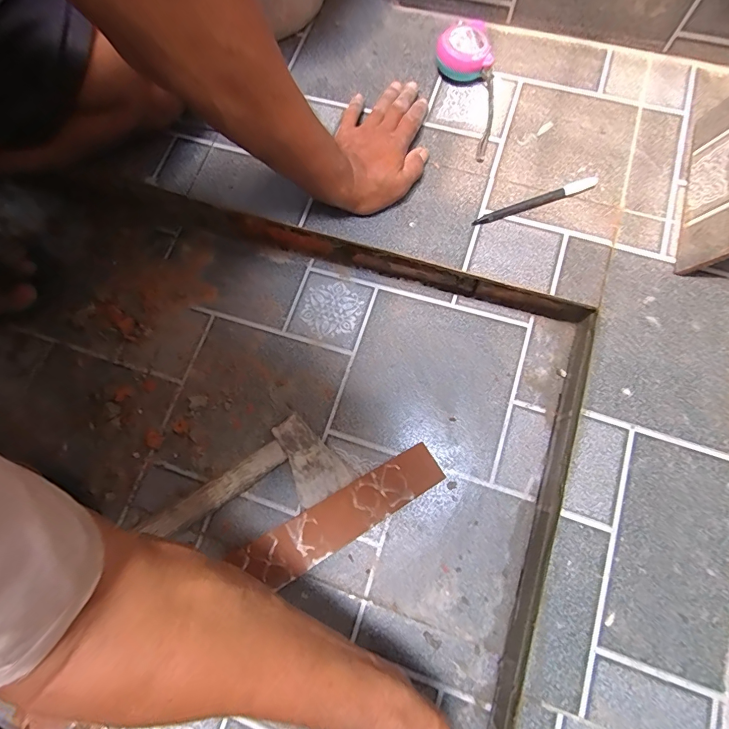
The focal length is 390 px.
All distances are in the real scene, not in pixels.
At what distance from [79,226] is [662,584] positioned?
2.754ft

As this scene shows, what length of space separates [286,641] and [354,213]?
42.3 cm

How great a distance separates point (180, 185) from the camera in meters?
0.493

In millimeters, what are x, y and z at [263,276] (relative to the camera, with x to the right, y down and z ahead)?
(-139, -122, 539)

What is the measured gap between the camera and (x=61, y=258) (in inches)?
22.30

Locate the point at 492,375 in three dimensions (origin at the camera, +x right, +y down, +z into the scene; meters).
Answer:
(0.155, 0.013, 0.474)

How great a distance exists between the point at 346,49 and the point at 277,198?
251mm

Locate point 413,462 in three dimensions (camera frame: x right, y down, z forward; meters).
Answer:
(0.056, 0.112, 0.445)

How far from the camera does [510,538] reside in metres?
0.427

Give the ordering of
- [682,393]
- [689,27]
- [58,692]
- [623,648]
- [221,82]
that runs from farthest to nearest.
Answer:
[689,27] → [682,393] → [623,648] → [221,82] → [58,692]

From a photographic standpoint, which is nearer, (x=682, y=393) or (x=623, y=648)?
(x=623, y=648)

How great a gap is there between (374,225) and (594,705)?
0.507 metres

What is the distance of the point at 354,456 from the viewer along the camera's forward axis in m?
0.462

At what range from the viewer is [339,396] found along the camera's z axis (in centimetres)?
48.5

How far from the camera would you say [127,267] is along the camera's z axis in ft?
1.820

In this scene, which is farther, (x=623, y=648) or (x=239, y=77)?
(x=623, y=648)

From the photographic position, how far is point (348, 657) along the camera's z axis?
31.2cm

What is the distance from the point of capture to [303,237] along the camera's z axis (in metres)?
0.509

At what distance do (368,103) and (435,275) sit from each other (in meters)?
0.240

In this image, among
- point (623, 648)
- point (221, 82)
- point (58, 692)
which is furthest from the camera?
point (623, 648)

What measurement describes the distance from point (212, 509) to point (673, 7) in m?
0.798

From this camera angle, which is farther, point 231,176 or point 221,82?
point 231,176

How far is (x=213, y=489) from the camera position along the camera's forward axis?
43.9 cm
